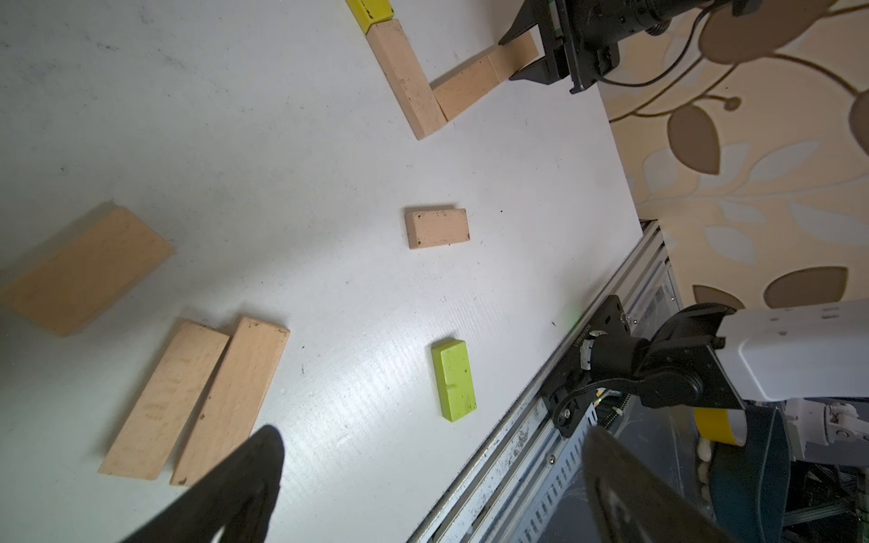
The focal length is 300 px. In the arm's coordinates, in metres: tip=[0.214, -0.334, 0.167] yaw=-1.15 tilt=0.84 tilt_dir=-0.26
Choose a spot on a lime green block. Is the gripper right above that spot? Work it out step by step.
Lime green block: at (451, 353)
Spot straight below the gripper: (314, 372)
Gap right in the picture ≈ 0.109 m
Gap up in the picture ≈ 0.007 m
Picture right, in the arm's axes = (cos(yaw), sin(yaw)) = (cos(-1.15), sin(-1.15)) = (0.408, -0.913)
Picture up, in the arm's axes = (-sin(yaw), cos(yaw)) = (0.913, 0.408)
Move = gap right × picture right + gap up × picture up = 0.109 × (0.408, -0.913) + 0.007 × (0.913, 0.408) = (0.051, -0.097) m
Target = tip + move = (0.214, -0.334) + (0.051, -0.097) = (0.265, -0.431) m
Length of the move = √(0.051² + (-0.097)²) = 0.110 m
Lined up (within 0.02 m)? 0.110 ≥ 0.02, so no
